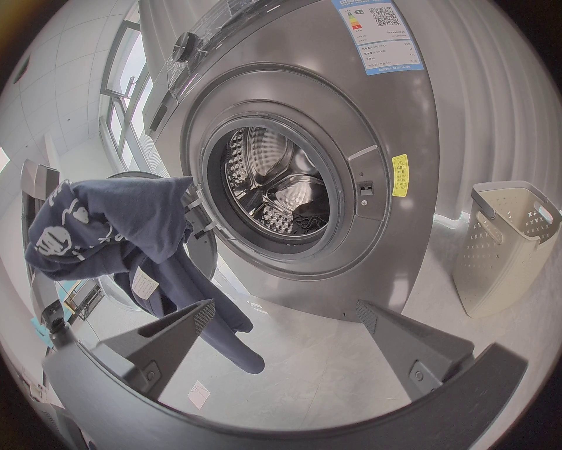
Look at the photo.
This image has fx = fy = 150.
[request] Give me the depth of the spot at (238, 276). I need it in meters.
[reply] About 0.575 meters from the camera.
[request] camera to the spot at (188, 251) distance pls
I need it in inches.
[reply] I'd say 15.0 inches.
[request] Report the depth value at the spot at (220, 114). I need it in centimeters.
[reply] The spot at (220, 114) sits about 21.4 centimeters away.
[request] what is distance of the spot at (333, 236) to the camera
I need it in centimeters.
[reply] 26.2 centimeters from the camera.
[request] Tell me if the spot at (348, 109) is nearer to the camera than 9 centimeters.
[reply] no
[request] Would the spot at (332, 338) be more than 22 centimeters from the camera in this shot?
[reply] yes
